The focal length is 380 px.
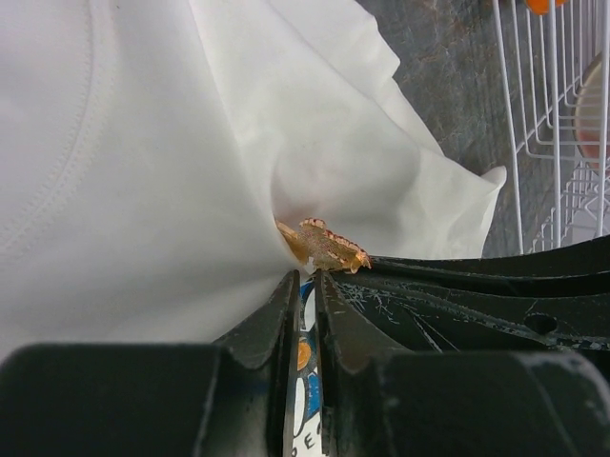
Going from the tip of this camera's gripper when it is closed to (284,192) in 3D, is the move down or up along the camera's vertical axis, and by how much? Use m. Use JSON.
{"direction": "up", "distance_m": 0.034}

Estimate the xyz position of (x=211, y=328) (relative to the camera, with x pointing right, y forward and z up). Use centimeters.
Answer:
(-3.6, 13.7, -3.6)

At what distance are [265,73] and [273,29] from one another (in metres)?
0.015

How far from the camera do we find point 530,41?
1.109 feet

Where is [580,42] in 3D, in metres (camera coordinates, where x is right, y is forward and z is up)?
(0.293, 0.401, 0.204)

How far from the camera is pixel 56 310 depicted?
0.334 feet

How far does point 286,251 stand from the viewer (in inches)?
5.86

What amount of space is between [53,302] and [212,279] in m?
0.048

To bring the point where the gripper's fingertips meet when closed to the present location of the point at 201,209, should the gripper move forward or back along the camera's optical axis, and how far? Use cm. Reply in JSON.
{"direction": "back", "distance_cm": 2.5}

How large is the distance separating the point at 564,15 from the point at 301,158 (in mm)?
406

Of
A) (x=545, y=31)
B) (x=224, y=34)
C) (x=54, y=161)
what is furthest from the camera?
(x=545, y=31)

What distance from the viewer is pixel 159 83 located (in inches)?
4.29

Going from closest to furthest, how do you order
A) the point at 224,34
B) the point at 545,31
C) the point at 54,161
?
the point at 54,161, the point at 224,34, the point at 545,31

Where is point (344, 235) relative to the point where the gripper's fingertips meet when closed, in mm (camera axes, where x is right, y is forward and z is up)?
(18, 32, 16)

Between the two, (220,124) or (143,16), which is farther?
(220,124)

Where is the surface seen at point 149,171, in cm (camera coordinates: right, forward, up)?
(-4.9, 11.2, 1.8)

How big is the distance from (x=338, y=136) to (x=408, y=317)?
78 millimetres

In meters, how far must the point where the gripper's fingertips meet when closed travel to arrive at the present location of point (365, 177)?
0.056

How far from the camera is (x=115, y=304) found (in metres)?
0.112

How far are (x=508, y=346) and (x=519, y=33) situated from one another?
0.319 metres

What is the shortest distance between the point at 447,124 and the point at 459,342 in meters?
0.179

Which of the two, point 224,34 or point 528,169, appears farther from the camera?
point 528,169

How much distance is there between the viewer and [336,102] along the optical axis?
0.151 m

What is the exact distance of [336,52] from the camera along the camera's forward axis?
164 millimetres

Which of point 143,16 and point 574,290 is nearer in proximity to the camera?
point 143,16

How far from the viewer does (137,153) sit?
109 mm

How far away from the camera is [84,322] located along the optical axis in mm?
107
